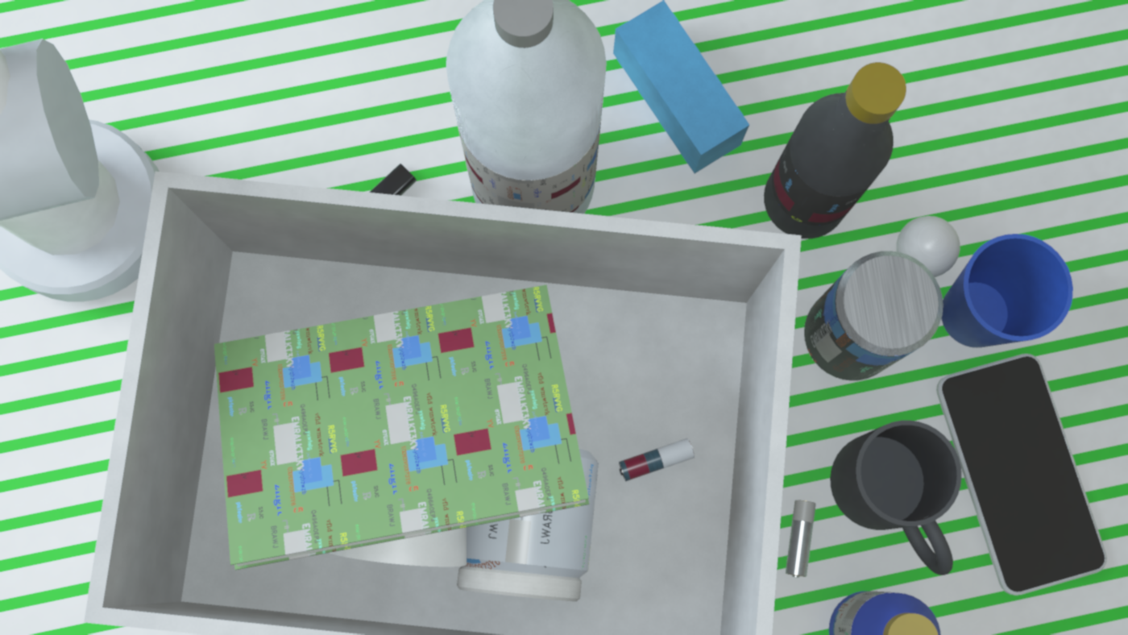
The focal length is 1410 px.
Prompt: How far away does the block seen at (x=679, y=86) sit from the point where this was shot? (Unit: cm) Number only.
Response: 96.5

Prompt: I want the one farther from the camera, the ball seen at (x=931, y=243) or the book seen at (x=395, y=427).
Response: ball

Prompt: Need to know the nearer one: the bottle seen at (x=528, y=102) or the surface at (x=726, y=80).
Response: bottle seen at (x=528, y=102)

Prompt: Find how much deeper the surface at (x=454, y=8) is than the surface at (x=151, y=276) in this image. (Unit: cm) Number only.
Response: 21.0

